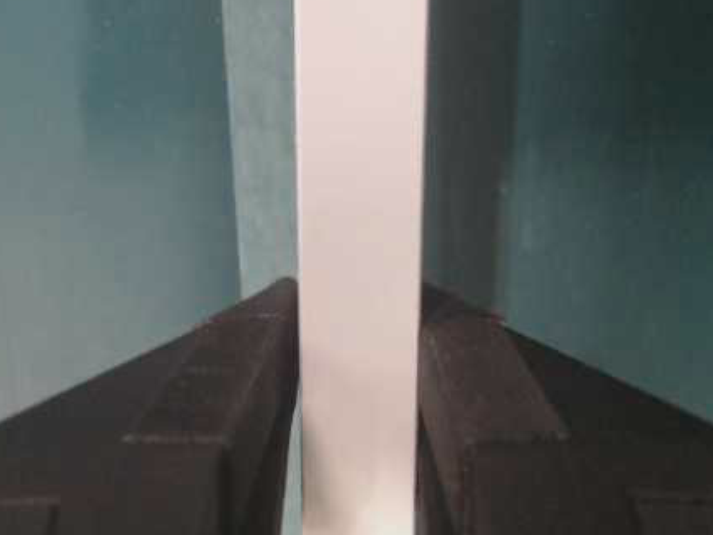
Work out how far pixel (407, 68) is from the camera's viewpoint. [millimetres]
118 mm, roughly.
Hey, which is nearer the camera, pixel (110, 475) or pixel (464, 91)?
That would be pixel (110, 475).
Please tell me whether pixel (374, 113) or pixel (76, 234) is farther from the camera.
I think pixel (76, 234).
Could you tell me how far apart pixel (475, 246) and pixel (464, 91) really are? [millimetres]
27 mm
